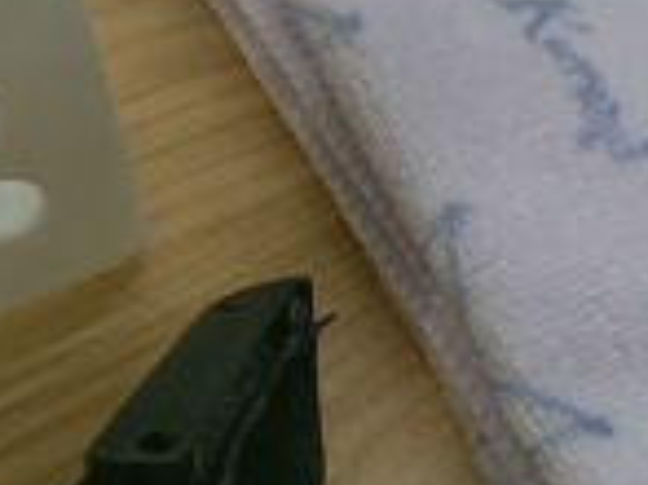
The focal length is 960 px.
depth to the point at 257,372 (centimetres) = 8.1
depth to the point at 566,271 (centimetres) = 9.2
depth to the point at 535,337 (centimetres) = 8.9
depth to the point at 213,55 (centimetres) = 14.7
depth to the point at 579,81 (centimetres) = 10.5
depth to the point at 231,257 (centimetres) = 12.8
